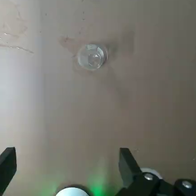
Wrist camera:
The Euclidean distance from the gripper fingertips to the flask seen at (91, 57) is 448mm.
